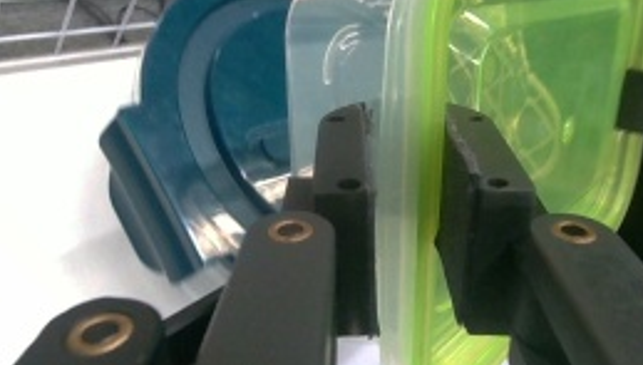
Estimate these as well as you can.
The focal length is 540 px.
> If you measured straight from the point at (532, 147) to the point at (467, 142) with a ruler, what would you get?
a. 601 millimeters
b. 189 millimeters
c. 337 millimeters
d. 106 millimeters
d
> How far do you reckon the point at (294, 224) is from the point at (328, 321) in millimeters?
20 millimeters
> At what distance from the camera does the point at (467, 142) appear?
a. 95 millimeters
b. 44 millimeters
a
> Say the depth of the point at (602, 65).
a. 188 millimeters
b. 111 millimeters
a
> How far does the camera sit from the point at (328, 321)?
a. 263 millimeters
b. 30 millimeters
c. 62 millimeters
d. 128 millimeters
c
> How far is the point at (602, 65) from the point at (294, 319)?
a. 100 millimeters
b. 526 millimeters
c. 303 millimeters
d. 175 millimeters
d
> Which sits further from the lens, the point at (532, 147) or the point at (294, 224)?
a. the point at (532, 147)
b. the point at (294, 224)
a
